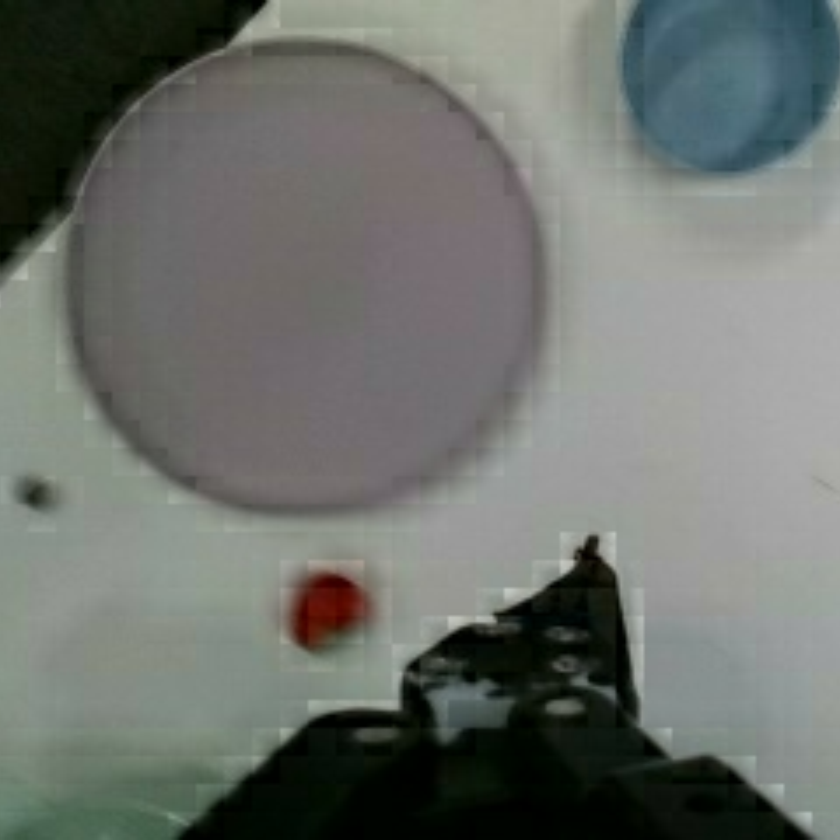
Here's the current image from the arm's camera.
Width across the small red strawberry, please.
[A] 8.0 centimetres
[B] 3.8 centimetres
[B]
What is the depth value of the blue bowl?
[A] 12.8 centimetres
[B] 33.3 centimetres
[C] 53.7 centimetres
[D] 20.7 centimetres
[C]
